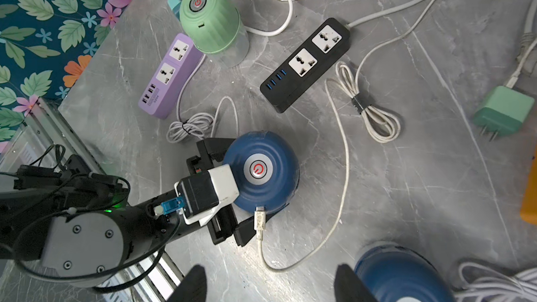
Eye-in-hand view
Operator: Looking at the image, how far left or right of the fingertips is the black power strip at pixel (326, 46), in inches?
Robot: right by 3.7
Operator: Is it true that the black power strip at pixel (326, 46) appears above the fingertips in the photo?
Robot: yes
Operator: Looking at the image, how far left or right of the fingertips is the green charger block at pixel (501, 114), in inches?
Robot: right by 11.3
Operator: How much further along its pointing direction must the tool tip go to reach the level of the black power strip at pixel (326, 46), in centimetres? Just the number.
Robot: 32.2
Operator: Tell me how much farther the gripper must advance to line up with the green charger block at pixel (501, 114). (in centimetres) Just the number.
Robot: 20.2
